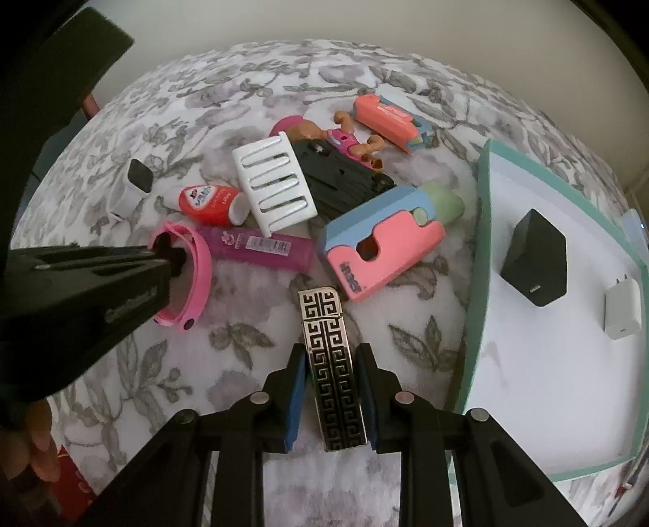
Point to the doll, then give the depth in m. [325, 134], 0.144 m
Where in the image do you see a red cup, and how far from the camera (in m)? The camera can't see the red cup from here.
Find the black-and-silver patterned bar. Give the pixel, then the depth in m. [331, 365], 0.107 m
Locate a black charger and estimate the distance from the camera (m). [536, 260], 0.106 m
